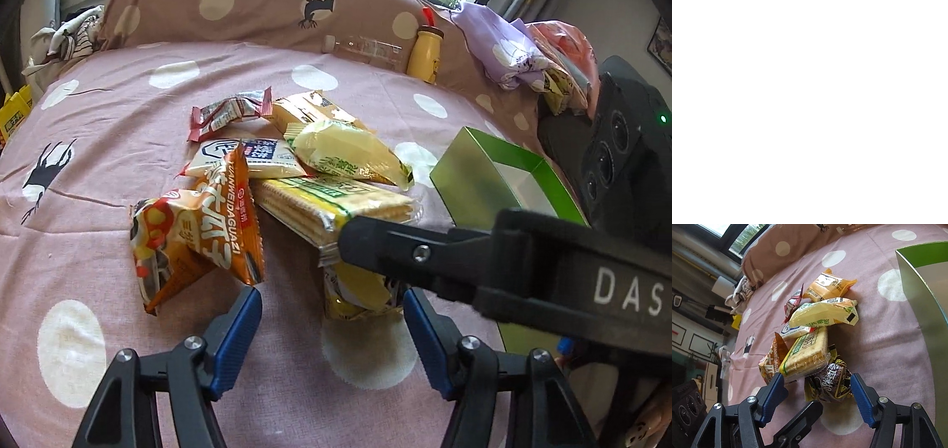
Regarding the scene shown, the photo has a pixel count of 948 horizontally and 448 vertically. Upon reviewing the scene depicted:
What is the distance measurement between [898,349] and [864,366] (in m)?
0.049

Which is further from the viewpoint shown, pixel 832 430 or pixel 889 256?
pixel 889 256

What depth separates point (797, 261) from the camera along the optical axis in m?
0.426

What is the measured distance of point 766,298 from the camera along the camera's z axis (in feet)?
1.372

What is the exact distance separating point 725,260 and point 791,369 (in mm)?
1458

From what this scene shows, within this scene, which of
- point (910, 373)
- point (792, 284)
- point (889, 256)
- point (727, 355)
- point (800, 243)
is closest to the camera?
point (910, 373)

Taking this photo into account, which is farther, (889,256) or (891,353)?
(889,256)

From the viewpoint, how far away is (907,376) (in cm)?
10.3

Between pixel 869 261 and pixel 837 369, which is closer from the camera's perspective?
pixel 837 369

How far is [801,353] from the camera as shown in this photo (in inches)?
5.05

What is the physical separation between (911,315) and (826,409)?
0.172m

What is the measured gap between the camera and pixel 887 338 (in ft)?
0.450

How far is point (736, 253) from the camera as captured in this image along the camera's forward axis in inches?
38.27

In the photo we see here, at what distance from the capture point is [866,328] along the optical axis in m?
0.162

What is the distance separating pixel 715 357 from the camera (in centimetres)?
178.2

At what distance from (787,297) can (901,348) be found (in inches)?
11.92

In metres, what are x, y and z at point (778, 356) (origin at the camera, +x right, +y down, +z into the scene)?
(-0.046, 0.029, 0.177)

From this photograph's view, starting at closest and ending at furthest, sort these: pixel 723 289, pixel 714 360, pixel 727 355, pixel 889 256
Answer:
1. pixel 889 256
2. pixel 727 355
3. pixel 723 289
4. pixel 714 360

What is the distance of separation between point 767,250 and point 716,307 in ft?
3.338

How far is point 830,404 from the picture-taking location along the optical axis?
0.486 feet

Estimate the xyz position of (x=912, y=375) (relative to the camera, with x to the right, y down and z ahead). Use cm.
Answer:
(11.3, 4.3, 10.0)

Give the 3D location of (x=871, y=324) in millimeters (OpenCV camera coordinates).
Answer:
(85, -16, 158)

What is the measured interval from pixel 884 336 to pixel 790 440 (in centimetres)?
15.4
